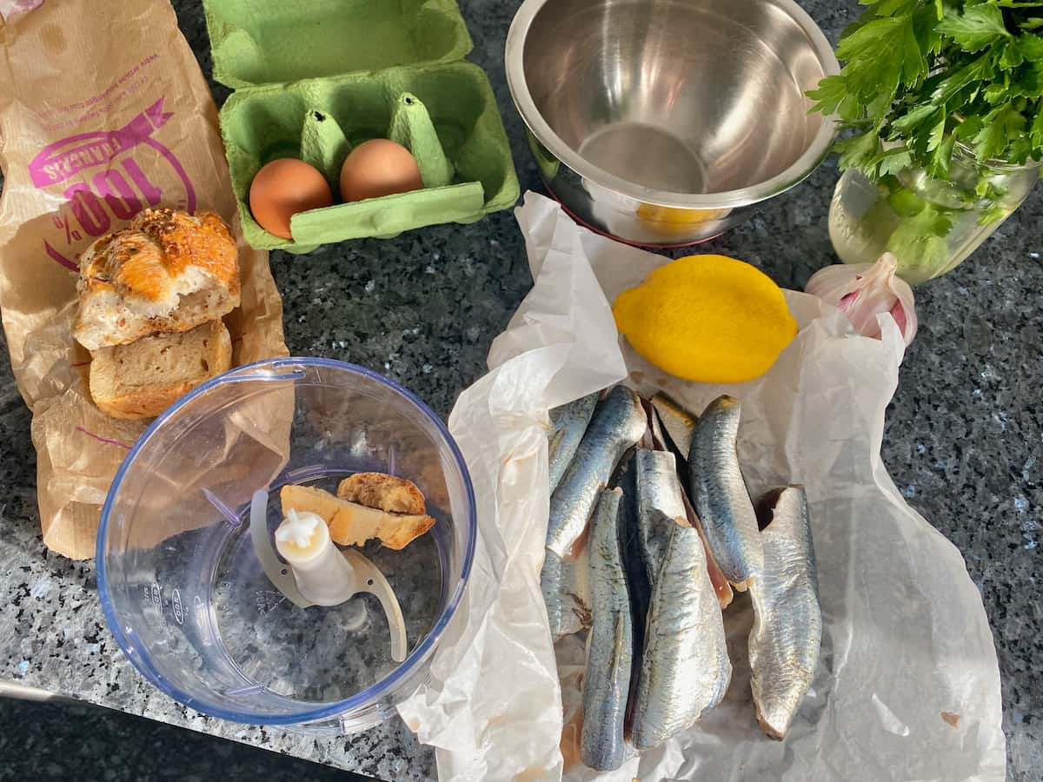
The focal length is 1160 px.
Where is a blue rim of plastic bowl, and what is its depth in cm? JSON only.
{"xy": [333, 707], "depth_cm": 49.2}
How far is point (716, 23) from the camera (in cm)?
67.5
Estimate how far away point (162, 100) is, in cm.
65.6
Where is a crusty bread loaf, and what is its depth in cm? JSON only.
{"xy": [156, 278], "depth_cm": 59.9}
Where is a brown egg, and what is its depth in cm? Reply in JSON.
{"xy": [287, 194], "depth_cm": 61.0}
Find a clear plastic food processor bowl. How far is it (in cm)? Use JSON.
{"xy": [222, 574], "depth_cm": 58.6}
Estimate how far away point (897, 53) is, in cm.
50.9
